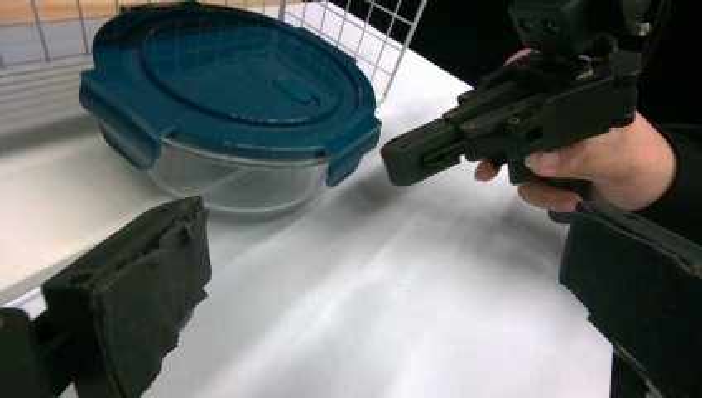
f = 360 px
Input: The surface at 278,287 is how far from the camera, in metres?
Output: roughly 0.205 metres
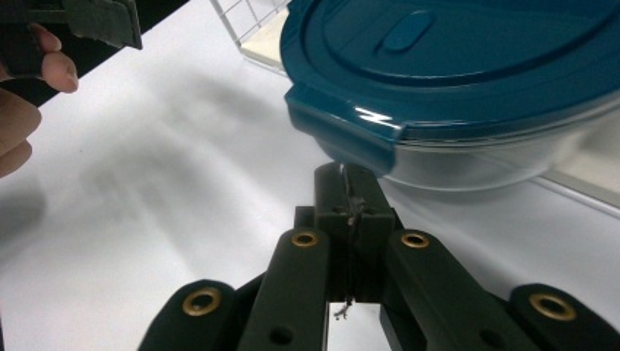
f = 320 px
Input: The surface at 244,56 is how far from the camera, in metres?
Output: roughly 0.308 metres
